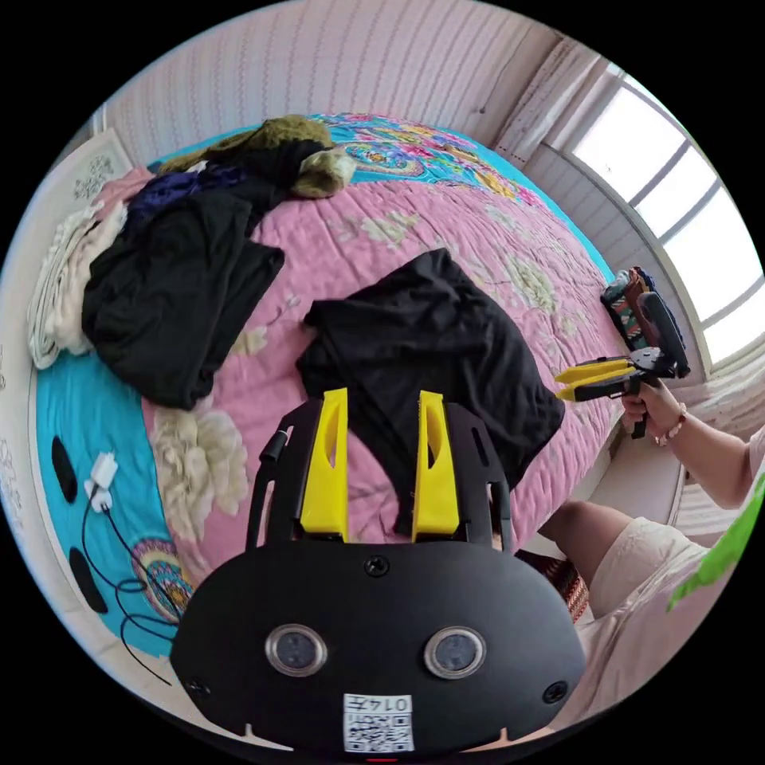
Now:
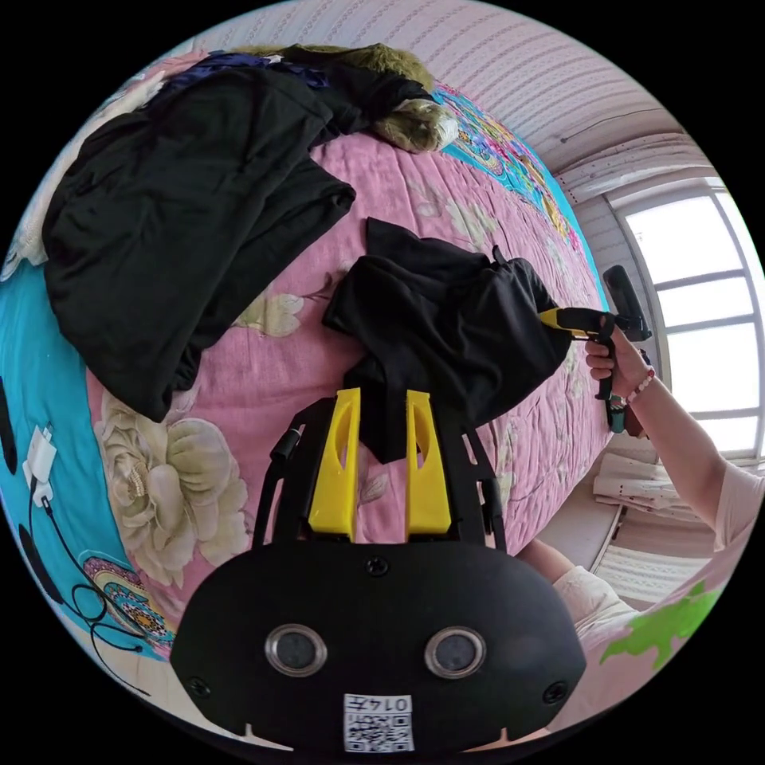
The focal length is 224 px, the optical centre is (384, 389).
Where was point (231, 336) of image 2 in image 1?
[228, 360]
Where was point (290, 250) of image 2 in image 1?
[252, 301]
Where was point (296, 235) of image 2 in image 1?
[254, 291]
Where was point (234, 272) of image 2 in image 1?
[223, 324]
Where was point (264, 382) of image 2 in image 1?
[251, 381]
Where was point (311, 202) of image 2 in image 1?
[257, 268]
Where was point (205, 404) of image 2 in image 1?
[218, 402]
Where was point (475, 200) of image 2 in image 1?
[392, 208]
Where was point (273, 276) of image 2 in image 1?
[246, 319]
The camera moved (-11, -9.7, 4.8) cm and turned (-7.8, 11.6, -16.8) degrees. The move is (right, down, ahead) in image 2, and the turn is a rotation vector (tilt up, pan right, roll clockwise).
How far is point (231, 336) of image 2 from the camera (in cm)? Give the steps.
In image 1: (228, 360)
Lens distortion: too large to triangulate
Depth by eye ≈ 16.2 cm
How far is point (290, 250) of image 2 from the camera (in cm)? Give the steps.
In image 1: (252, 301)
Lens distortion: too large to triangulate
Depth by eye ≈ 17.3 cm
